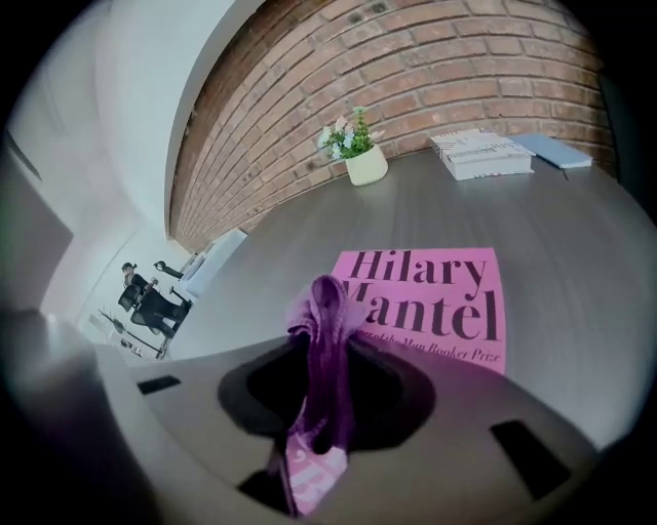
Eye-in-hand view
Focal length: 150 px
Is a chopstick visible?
no
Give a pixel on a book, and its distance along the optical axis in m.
441,297, 0.099 metres
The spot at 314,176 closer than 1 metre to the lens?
yes
